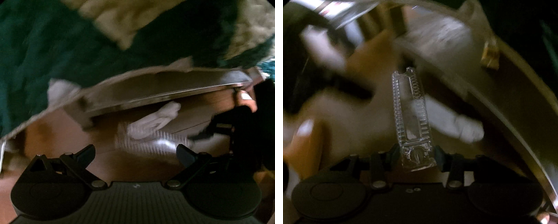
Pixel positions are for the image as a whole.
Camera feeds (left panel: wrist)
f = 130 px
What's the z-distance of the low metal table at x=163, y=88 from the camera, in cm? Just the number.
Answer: 27.1
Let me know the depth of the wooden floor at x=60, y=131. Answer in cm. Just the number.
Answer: 31.2
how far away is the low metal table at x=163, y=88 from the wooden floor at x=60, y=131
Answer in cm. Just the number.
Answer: 29.0
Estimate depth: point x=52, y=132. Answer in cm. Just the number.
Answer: 30.7
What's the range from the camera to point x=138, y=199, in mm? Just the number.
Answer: 49
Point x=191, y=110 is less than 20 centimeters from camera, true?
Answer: nope
